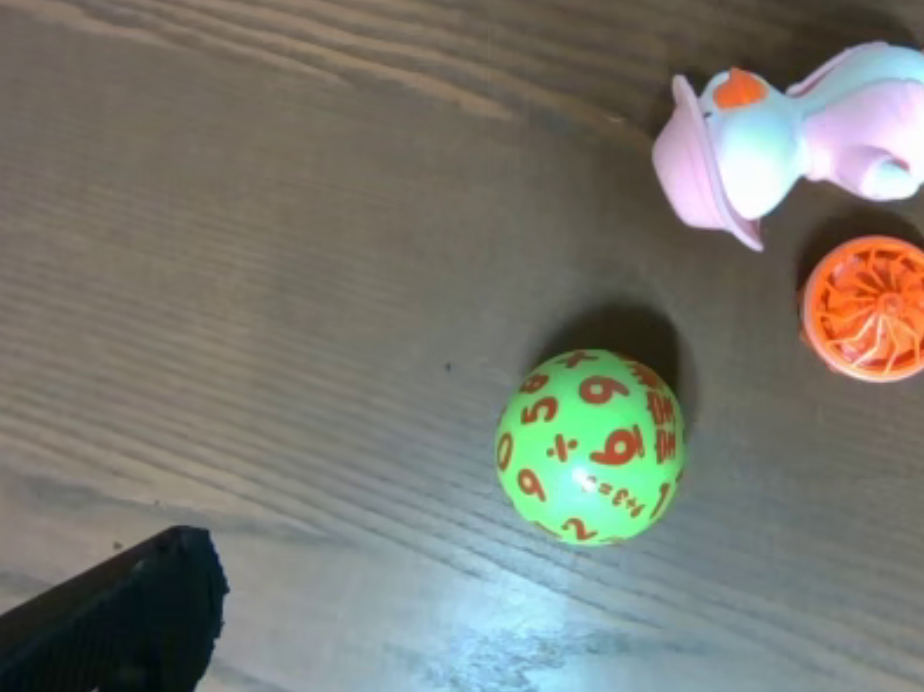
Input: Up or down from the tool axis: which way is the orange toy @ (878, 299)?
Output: down
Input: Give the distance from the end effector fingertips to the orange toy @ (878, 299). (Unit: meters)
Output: 0.210
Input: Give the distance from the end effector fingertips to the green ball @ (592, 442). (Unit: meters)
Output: 0.141
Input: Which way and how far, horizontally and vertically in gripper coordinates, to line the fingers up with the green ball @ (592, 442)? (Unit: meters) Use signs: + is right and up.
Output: [0.008, -0.070]
